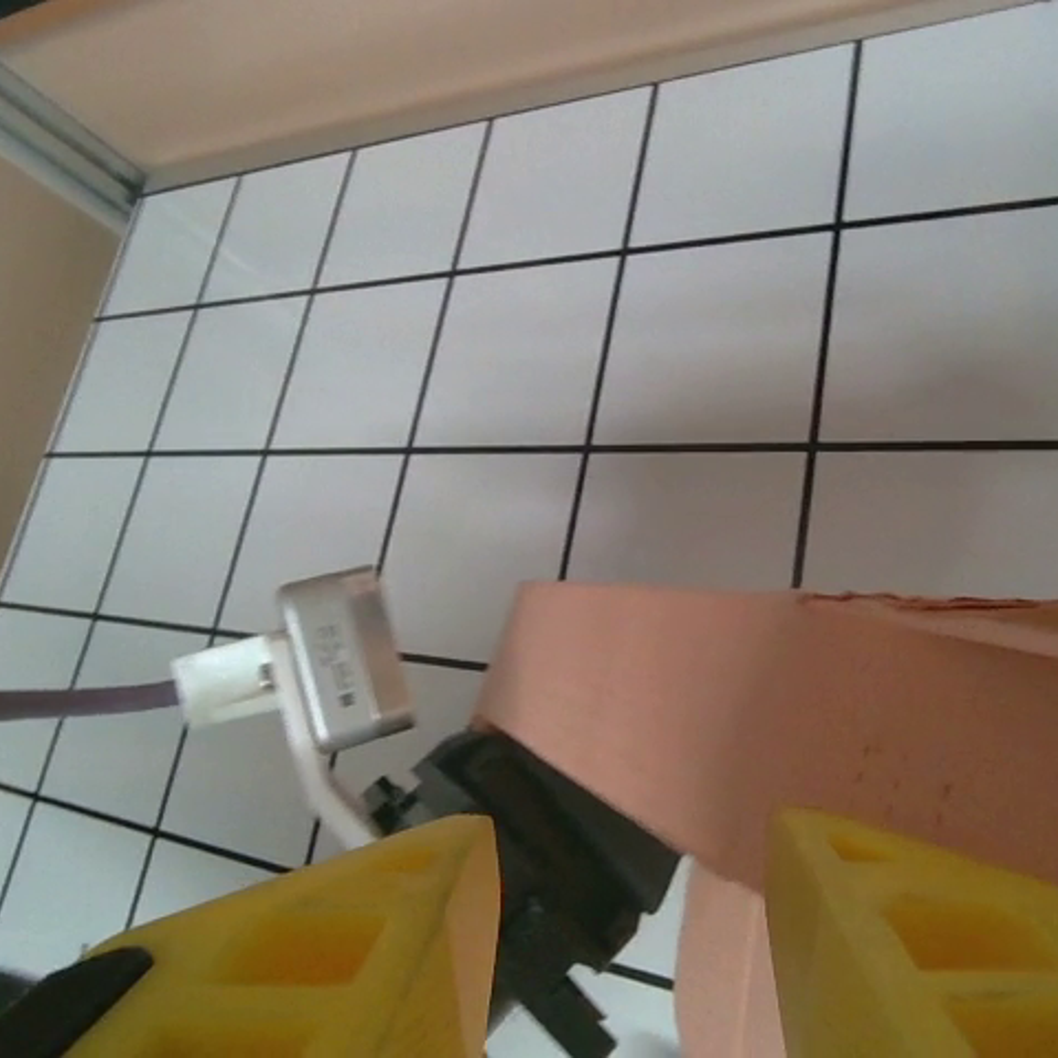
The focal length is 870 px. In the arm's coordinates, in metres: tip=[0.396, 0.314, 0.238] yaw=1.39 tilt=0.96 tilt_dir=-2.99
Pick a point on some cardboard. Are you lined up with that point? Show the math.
Cardboard: pixel (642, 666)
Where the gripper would land if it went straight down: (924, 900)
Offset right in the image ≈ -0.025 m
Offset up in the image ≈ 0.040 m
Image right, in the arm's axes = (cos(yaw), sin(yaw)) = (cos(1.39), sin(1.39)) = (0.180, 0.984)
Image up, in the arm's axes = (-sin(yaw), cos(yaw)) = (-0.984, 0.180)
Move = offset right * image right + offset up * image up = -0.025 * (0.180, 0.984) + 0.040 * (-0.984, 0.180) = (-0.044, -0.017) m
Target = tip + move = (0.396, 0.314) + (-0.044, -0.017) = (0.352, 0.297) m
Length of the move = sqrt((-0.044)^2 + (-0.017)^2) = 0.047 m
Lined up (within 0.02 m)? 0.047 >= 0.02, so no
